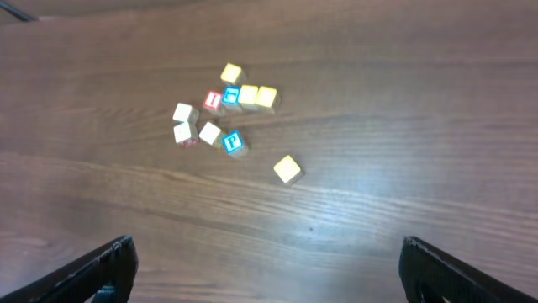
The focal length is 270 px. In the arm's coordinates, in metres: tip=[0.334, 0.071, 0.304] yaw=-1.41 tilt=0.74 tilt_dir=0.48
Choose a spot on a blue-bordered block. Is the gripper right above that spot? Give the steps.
Blue-bordered block: pixel (230, 96)
Where the gripper would land: (327, 230)
Gap right in the image ≈ -0.146 m
Gap up in the image ≈ 0.215 m
Image right, in the arm's axes = (cos(yaw), sin(yaw)) = (cos(-1.41), sin(-1.41)) = (0.160, -0.987)
Image up, in the arm's axes = (-sin(yaw), cos(yaw)) = (0.987, 0.160)
Move = gap right * image right + gap up * image up = -0.146 * (0.160, -0.987) + 0.215 * (0.987, 0.160) = (0.189, 0.179) m
New position = tip + move = (0.334, 0.071) + (0.189, 0.179) = (0.523, 0.250) m
Distance to move = sqrt(0.189^2 + 0.179^2) = 0.260 m
Lined up (within 0.02 m)? 0.260 >= 0.02, so no
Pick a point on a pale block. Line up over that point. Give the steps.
Pale block: pixel (186, 114)
Where the gripper would land: (327, 230)
Gap right in the image ≈ -0.230 m
Gap up in the image ≈ 0.193 m
Image right, in the arm's axes = (cos(yaw), sin(yaw)) = (cos(-1.41), sin(-1.41)) = (0.160, -0.987)
Image up, in the arm's axes = (-sin(yaw), cos(yaw)) = (0.987, 0.160)
Move = gap right * image right + gap up * image up = -0.230 * (0.160, -0.987) + 0.193 * (0.987, 0.160) = (0.154, 0.258) m
New position = tip + move = (0.334, 0.071) + (0.154, 0.258) = (0.488, 0.329) m
Distance to move = sqrt(0.154^2 + 0.258^2) = 0.300 m
Lined up already (within 0.02 m)? 0.300 >= 0.02, so no
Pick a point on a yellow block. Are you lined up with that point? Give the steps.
Yellow block: pixel (230, 75)
Where the gripper would land: (327, 230)
Gap right in the image ≈ -0.148 m
Gap up in the image ≈ 0.255 m
Image right, in the arm's axes = (cos(yaw), sin(yaw)) = (cos(-1.41), sin(-1.41)) = (0.160, -0.987)
Image up, in the arm's axes = (-sin(yaw), cos(yaw)) = (0.987, 0.160)
Move = gap right * image right + gap up * image up = -0.148 * (0.160, -0.987) + 0.255 * (0.987, 0.160) = (0.228, 0.187) m
New position = tip + move = (0.334, 0.071) + (0.228, 0.187) = (0.562, 0.258) m
Distance to move = sqrt(0.228^2 + 0.187^2) = 0.295 m
Lined up (within 0.02 m)? 0.295 >= 0.02, so no
